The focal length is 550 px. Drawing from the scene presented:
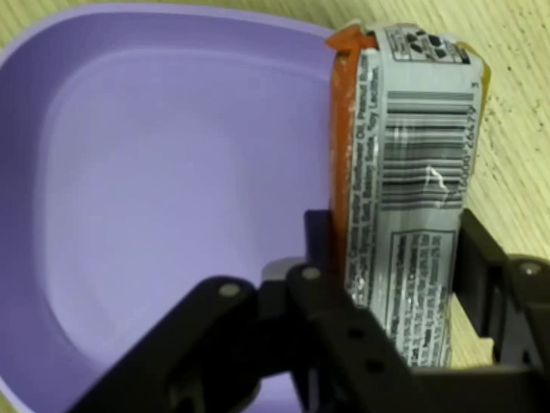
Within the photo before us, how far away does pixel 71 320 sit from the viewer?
25.8 cm

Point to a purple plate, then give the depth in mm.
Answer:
[157,199], 243 mm

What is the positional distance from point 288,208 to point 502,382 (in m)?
0.153

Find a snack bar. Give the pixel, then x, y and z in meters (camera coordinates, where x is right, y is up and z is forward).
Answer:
[406,146], at (0.035, 0.016, 0.148)

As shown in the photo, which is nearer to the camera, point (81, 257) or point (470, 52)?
point (470, 52)

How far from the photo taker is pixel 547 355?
89 millimetres

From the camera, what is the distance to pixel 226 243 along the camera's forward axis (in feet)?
0.803

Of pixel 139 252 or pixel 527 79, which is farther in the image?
pixel 139 252

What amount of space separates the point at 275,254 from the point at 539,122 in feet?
0.407

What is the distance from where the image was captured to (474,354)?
247 mm

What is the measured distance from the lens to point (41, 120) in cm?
23.4

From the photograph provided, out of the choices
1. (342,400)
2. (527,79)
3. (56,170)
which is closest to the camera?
(342,400)

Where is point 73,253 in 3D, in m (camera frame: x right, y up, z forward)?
(-0.090, -0.021, 0.251)

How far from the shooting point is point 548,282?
0.117 m

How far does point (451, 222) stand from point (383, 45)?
53mm

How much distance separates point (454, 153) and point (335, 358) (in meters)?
0.081

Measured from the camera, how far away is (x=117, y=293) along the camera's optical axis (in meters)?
0.254

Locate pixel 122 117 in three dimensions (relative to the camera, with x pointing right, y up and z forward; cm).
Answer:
(-6.5, 3.8, 23.6)

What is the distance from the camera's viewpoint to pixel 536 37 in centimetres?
21.6
